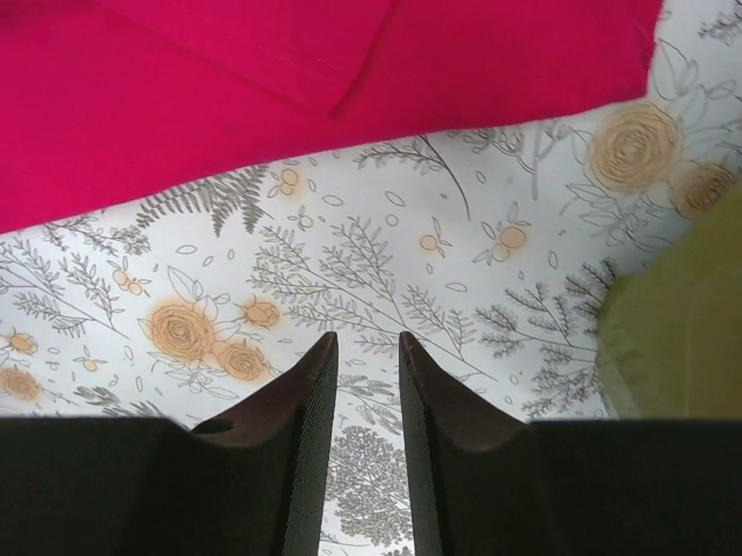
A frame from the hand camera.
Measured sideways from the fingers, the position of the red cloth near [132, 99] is 11 cm to the left.
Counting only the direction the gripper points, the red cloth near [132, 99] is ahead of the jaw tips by 13 cm.
